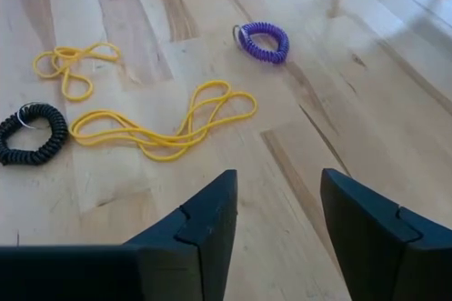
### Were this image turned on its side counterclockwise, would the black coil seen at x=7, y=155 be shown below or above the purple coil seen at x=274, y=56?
Below

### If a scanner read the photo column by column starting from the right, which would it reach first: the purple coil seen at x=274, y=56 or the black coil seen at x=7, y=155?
The purple coil

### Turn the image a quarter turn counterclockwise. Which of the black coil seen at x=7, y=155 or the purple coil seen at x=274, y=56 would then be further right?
The black coil

